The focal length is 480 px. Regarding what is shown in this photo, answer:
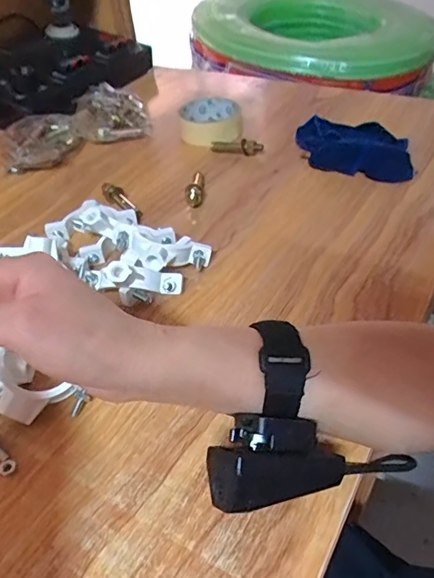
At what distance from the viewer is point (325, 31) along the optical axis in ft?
4.208

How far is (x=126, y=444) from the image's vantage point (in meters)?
0.307

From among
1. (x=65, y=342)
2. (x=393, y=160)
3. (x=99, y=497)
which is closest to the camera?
(x=65, y=342)

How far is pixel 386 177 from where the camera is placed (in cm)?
55.3

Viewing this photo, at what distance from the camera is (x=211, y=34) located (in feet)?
3.255

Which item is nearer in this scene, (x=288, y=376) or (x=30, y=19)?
(x=288, y=376)

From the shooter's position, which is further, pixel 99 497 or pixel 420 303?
pixel 420 303

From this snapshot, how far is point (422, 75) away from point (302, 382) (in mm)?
902

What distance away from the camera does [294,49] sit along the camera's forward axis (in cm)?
90.7

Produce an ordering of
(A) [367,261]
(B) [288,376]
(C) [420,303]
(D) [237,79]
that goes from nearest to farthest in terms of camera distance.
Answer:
(B) [288,376] < (C) [420,303] < (A) [367,261] < (D) [237,79]

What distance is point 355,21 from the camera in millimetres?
1169

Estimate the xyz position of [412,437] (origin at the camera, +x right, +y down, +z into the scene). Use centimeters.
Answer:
(11.0, 8.4, 27.0)

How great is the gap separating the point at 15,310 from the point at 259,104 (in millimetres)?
685

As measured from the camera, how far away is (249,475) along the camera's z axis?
23.7 cm

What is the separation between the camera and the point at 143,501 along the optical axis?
0.279 meters

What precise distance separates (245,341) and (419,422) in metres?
0.108

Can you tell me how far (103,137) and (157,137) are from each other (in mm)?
76

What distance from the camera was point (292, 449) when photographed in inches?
9.56

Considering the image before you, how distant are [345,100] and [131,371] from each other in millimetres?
646

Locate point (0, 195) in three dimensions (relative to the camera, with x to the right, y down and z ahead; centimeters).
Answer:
(-25.8, -11.1, 57.7)

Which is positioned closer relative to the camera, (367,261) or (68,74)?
(367,261)

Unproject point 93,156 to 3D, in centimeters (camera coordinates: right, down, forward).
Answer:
(-16.3, -17.4, 63.9)

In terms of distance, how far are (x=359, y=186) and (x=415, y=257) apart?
129 mm
